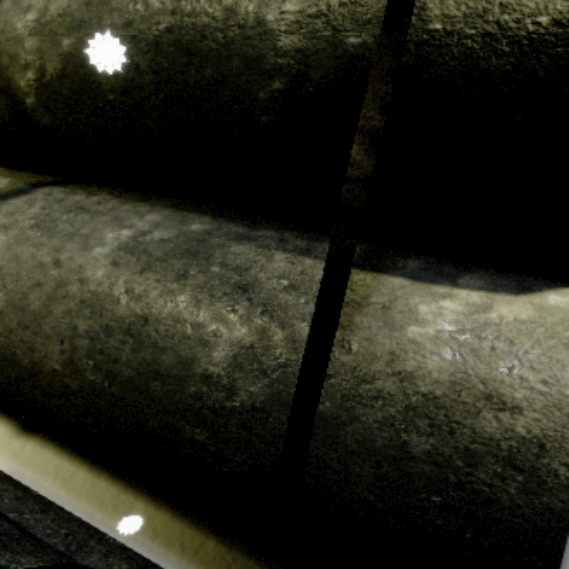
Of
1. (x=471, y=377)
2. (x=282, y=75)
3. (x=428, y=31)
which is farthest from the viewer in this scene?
(x=282, y=75)

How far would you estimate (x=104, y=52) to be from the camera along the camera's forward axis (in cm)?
245

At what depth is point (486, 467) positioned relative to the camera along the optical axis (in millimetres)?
2134

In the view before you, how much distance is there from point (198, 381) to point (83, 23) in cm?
244

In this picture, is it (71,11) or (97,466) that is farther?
(97,466)

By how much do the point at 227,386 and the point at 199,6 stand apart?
2.11m

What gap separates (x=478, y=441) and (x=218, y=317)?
1.42 m

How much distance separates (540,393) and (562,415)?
0.37 ft

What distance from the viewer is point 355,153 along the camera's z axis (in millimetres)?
2550

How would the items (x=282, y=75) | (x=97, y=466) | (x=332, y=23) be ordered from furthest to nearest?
(x=97, y=466), (x=282, y=75), (x=332, y=23)

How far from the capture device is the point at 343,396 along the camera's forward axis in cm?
248

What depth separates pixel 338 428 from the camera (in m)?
2.46

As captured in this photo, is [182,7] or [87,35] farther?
[87,35]

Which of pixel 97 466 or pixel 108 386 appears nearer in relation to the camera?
pixel 108 386

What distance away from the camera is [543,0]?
2.25m

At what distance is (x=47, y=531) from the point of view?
2.76m

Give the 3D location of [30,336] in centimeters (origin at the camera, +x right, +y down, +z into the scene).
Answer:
(-161, 34, 356)

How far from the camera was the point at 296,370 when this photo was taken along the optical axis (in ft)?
8.61

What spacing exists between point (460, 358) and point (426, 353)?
15cm

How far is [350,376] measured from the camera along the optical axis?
2501 millimetres

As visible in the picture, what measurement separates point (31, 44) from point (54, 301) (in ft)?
6.02

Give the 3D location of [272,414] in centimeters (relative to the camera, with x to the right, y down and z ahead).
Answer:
(-5, 63, 264)

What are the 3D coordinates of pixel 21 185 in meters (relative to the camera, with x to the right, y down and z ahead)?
(-2.07, -0.77, 4.46)
